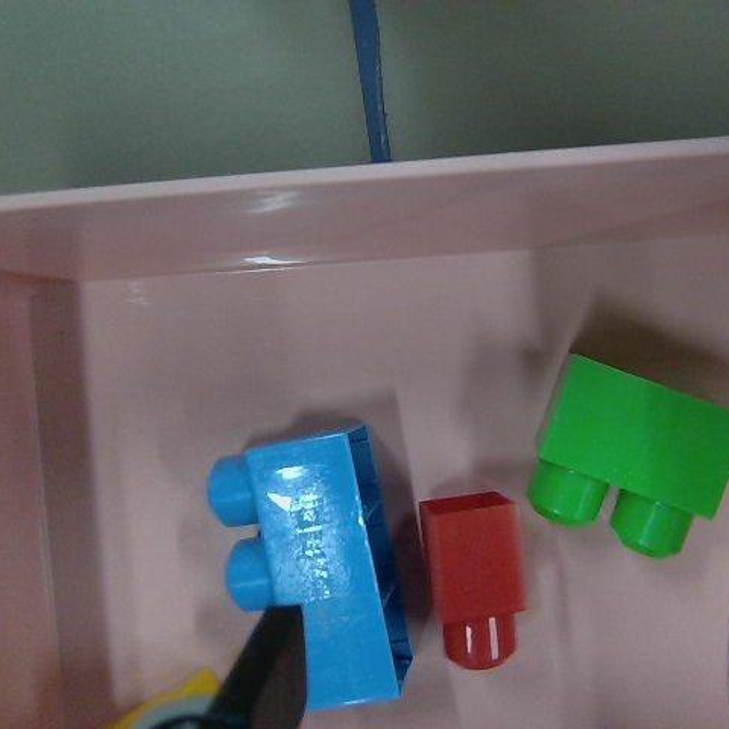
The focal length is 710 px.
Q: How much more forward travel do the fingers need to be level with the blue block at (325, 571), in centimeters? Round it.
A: Approx. 8 centimeters.
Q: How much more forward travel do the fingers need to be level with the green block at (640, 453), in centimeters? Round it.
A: Approx. 8 centimeters.
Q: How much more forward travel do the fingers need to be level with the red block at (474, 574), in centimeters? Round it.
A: Approx. 8 centimeters.
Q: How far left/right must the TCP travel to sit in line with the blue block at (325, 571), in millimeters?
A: Probably 59 millimeters to the left.
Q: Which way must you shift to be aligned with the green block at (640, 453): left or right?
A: Right, judging by the image.
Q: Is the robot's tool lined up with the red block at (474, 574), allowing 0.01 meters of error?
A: no
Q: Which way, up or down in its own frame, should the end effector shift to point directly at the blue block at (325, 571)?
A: Move the gripper down.
